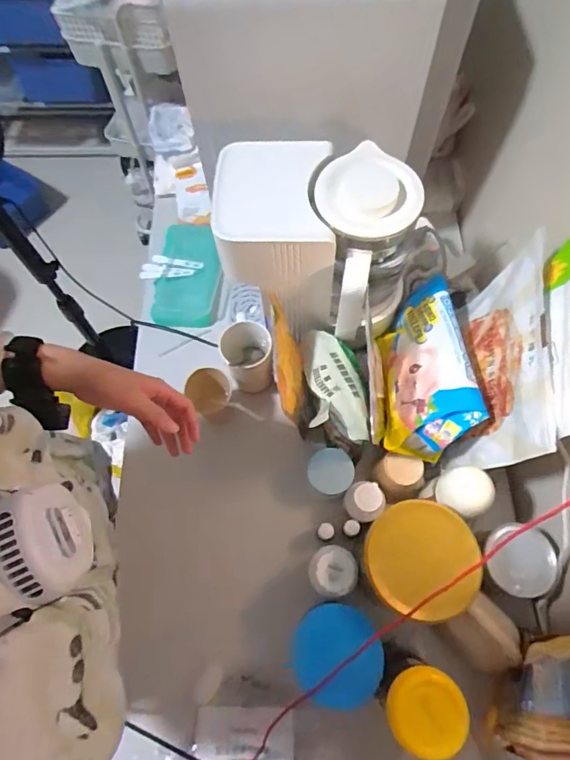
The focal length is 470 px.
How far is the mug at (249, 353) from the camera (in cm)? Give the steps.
Opposite edges: (245, 320), (246, 393)
Physical size ≈ 11.5 cm
Size in the image = sqrt((246 - 245)^2 + (393 - 320)^2) = 73 px
Depth = focal length * physical size / size in the image = 470 * 11.5 / 73 = 74.0 cm
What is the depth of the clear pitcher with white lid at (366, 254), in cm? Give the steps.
Opposite edges: (358, 145), (389, 325)
Physical size ≈ 26.3 cm
Size in the image = sqrt((389 - 358)^2 + (325 - 145)^2) = 183 px
Depth = focal length * physical size / size in the image = 470 * 26.3 / 183 = 67.5 cm
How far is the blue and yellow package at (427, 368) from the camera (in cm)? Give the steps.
Opposite edges: (440, 274), (428, 462)
Physical size ≈ 26.3 cm
Size in the image = sqrt((440 - 428)^2 + (462 - 274)^2) = 188 px
Depth = focal length * physical size / size in the image = 470 * 26.3 / 188 = 65.8 cm
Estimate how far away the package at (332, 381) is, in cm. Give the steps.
Opposite edges: (328, 332), (337, 436)
Physical size ≈ 14.0 cm
Size in the image = sqrt((337 - 328)^2 + (436 - 332)^2) = 104 px
Depth = focal length * physical size / size in the image = 470 * 14.0 / 104 = 63.3 cm
